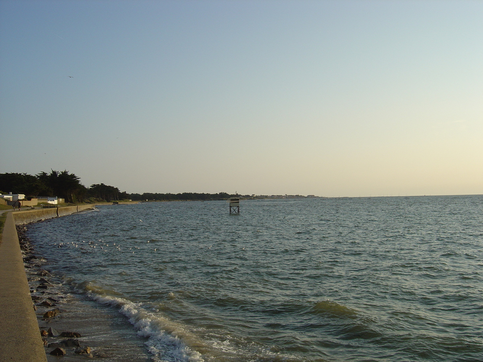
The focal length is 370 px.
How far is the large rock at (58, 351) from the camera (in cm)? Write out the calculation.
Edges: (49, 352), (65, 352)
True span ~ 32.5 cm
Span in the image = 65 - 49 = 16 px
Distance from the camera = focal length * true span / span in the image = 370 * 32.5 / 16 = 751.6 cm
